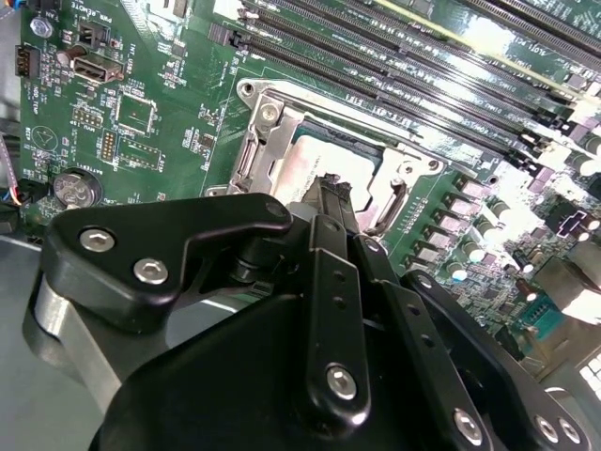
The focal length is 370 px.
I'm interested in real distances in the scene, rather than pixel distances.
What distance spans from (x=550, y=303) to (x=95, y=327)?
0.236 meters

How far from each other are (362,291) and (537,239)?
145mm

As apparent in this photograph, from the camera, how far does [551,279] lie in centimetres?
20.0

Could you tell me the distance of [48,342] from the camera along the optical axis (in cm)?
7.8

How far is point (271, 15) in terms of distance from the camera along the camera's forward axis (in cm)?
14.5

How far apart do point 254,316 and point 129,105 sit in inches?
5.29

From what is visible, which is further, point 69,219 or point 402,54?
point 402,54

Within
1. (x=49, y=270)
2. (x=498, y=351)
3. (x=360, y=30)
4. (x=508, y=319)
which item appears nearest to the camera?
(x=49, y=270)

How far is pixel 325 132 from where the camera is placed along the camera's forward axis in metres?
0.168

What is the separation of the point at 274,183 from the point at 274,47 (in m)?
0.059

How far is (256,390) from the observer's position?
0.063 meters

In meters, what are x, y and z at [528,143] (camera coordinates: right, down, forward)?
(0.103, -0.036, 0.165)

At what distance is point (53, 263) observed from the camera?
69 mm

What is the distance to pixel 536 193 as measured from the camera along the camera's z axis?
0.607 feet

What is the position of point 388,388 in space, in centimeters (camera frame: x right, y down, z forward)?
(1.8, 3.4, 7.6)

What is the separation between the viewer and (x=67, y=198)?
18.7 cm

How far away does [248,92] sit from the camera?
165 mm

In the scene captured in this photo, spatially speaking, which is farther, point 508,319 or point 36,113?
point 508,319

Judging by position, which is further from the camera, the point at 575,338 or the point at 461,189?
the point at 575,338

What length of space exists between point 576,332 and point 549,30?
0.518ft

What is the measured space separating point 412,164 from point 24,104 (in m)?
0.182

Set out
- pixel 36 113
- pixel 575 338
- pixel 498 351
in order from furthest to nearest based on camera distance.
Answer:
pixel 575 338
pixel 36 113
pixel 498 351

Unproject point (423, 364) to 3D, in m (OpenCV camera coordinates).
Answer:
(0.025, 0.029, 0.075)
